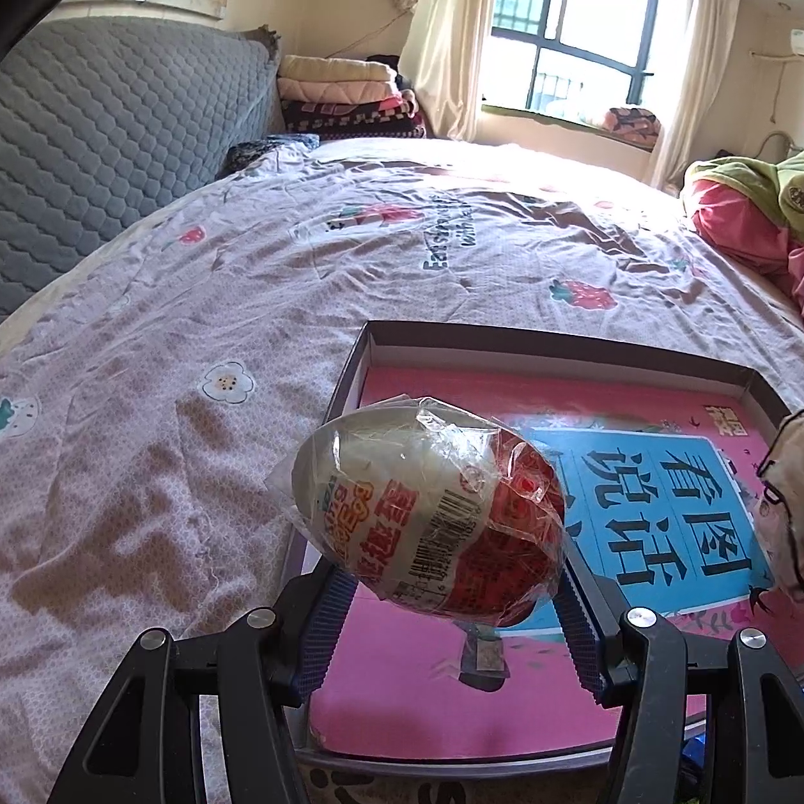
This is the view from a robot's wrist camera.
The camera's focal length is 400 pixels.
(1) Set the gripper width for the plastic-wrapped egg near (431, 512): how wide is it?
Solution: 66 mm
(2) Let me check the distance from the plastic-wrapped egg near (431, 512) to the shallow box near (562, 342).
Solution: 201 mm
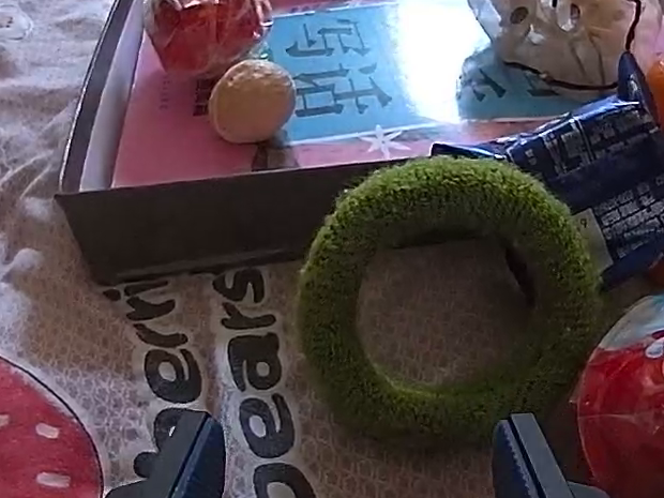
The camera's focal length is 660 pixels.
(3) Set the gripper width for the small tan ball near (253, 101): how wide is it?
Solution: 32 mm
(4) Let me check the distance from the blue foil snack packet near (609, 176) to the small tan ball near (253, 101).
Solution: 130 mm
